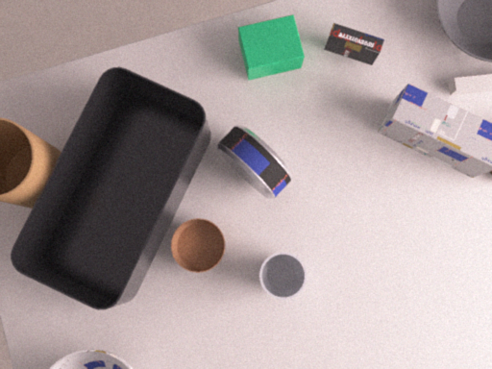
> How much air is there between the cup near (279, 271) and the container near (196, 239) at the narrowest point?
43 mm
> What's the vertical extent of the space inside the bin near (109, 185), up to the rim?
87 mm
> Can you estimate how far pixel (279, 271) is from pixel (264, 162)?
135 mm
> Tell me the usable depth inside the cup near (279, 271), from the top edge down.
42 mm
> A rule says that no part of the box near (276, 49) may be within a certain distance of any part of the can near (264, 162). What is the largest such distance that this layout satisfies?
66 mm
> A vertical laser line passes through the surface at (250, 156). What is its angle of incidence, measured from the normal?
4 deg
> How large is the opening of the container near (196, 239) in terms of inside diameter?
57 mm
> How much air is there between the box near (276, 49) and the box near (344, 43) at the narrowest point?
32 mm
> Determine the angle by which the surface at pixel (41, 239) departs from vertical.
0 deg
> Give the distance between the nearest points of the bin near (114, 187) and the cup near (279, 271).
113 mm
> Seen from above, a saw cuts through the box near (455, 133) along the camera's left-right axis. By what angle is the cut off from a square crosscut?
63 deg
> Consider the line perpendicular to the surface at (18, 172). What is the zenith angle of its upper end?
0 deg
